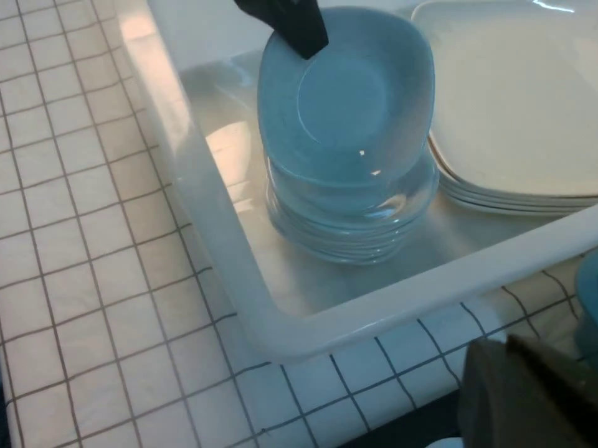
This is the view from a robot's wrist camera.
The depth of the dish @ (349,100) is 363 millimetres.
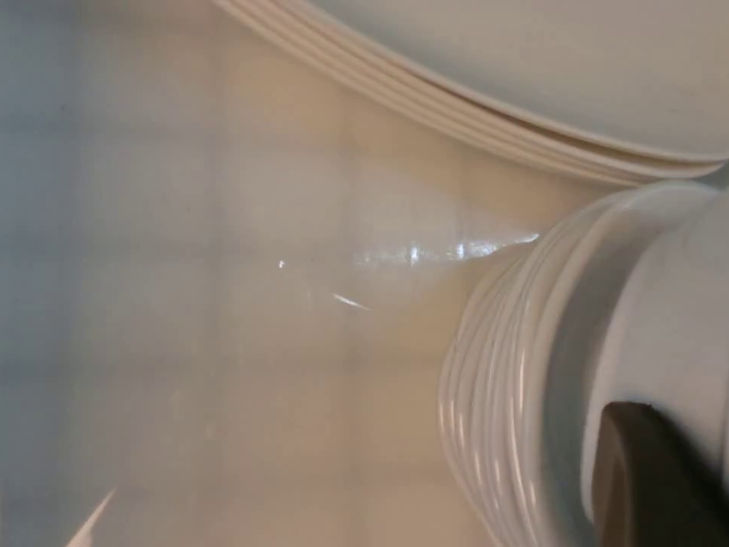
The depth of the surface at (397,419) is 247 millimetres.
